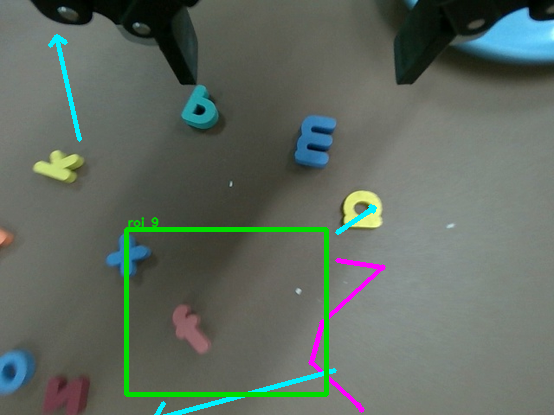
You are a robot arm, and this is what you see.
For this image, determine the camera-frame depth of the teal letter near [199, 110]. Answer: 26.0 cm.
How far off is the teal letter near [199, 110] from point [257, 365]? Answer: 18.8 cm.
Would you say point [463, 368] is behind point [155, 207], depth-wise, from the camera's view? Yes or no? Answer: No.
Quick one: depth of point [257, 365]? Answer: 21.3 cm.
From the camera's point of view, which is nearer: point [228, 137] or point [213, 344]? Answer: Point [213, 344].
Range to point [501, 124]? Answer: 23.1 cm.
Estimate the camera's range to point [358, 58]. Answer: 25.6 cm.
